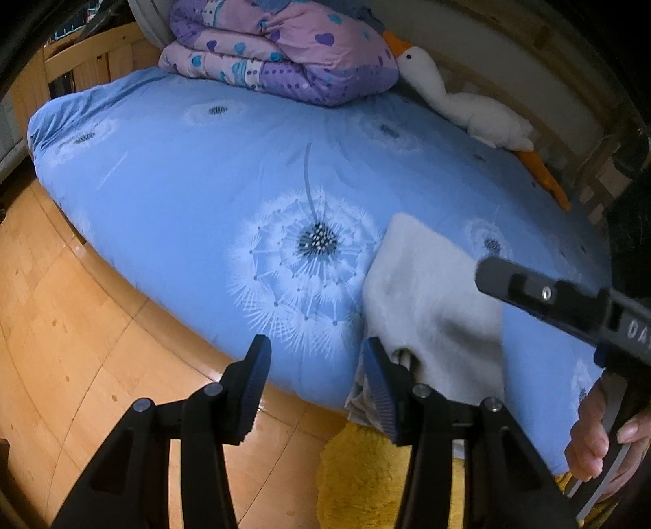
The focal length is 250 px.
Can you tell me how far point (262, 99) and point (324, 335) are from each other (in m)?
0.526

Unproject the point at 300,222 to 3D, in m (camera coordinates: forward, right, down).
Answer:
(0.265, -0.016, -0.060)

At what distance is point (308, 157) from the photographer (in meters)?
0.342

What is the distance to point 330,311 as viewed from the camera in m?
0.210

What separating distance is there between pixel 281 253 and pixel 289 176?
13.2cm

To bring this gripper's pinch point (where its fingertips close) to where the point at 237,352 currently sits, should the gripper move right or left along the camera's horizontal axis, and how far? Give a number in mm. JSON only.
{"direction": "left", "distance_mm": 63}

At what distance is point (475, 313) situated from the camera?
19.4cm

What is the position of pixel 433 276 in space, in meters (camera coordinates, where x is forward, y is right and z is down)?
(0.206, 0.106, -0.001)

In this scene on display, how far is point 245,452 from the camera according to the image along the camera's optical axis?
1.480 feet

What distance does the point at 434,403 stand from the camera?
67mm

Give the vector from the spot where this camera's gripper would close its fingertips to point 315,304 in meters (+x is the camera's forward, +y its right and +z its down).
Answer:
(0.081, 0.001, -0.011)

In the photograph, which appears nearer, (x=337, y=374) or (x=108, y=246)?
(x=337, y=374)

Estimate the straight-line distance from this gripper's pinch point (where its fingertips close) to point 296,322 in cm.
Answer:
7.1

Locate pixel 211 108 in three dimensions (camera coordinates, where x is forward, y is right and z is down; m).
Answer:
(0.396, -0.215, -0.348)

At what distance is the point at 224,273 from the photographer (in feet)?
0.706

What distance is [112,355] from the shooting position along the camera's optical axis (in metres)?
0.468

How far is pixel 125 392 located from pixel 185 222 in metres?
0.512

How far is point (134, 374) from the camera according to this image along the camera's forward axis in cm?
46.5

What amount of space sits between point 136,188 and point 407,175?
414 mm

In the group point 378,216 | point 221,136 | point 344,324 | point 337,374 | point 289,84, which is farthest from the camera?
point 289,84

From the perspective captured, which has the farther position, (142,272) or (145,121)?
(145,121)

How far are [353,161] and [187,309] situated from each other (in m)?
0.319

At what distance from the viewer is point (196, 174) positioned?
0.282 meters

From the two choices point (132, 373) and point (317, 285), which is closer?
point (317, 285)

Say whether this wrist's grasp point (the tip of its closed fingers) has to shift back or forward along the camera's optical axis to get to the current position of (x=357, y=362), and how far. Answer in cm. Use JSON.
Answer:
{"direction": "forward", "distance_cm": 5.9}

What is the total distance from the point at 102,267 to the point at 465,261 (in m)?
0.896

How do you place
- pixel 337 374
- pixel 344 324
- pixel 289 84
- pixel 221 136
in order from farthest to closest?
1. pixel 289 84
2. pixel 221 136
3. pixel 344 324
4. pixel 337 374
